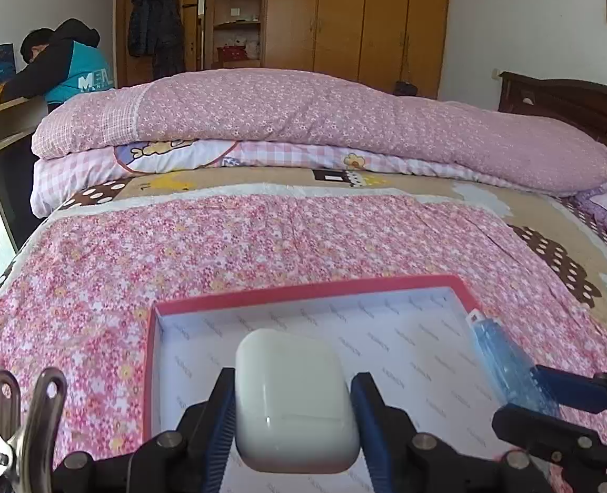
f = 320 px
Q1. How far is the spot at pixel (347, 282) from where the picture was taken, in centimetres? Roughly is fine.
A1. 27 centimetres

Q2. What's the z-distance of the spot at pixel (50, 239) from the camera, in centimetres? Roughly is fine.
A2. 37 centimetres

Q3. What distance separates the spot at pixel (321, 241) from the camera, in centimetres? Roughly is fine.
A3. 42 centimetres

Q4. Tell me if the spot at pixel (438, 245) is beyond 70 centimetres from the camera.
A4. No

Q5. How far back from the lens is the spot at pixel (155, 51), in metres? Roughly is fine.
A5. 2.34 metres

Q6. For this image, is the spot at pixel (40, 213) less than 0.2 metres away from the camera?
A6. No

